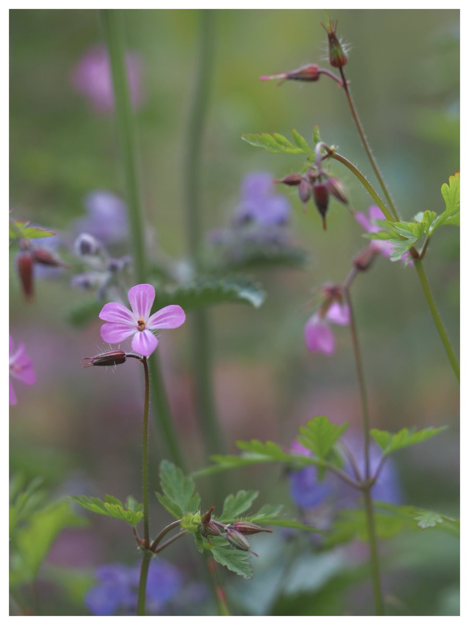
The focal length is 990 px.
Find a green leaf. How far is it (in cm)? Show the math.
Location: (40, 539)
Edges: (10, 582), (68, 502)
Size in pixels = sqrt((68 - 10)^2 + (582 - 502)^2) = 99 px
Actual size ≈ 2.0 cm
Depth = focal length * actual size / size in pixels = 990 * 2.0 / 99 = 20.0 cm
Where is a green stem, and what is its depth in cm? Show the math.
Location: (135, 202)
Edges: (110, 9), (179, 465)
Size in pixels = sqrt((179 - 110)^2 + (465 - 9)^2) = 461 px
Actual size ≈ 10.5 cm
Depth = focal length * actual size / size in pixels = 990 * 10.5 / 461 = 22.5 cm
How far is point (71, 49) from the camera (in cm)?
35.7
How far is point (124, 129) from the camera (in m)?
0.224
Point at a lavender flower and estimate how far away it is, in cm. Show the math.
Location: (127, 586)
Edges: (85, 597), (181, 580)
Size in pixels = sqrt((181 - 85)^2 + (597 - 580)^2) = 97 px
Actual size ≈ 2.1 cm
Depth = focal length * actual size / size in pixels = 990 * 2.1 / 97 = 21.4 cm
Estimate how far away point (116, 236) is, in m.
0.257
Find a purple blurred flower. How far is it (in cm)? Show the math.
Location: (340, 488)
Edges: (290, 485), (395, 473)
Size in pixels = sqrt((395 - 290)^2 + (485 - 473)^2) = 106 px
Actual size ≈ 2.6 cm
Depth = focal length * actual size / size in pixels = 990 * 2.6 / 106 = 24.3 cm
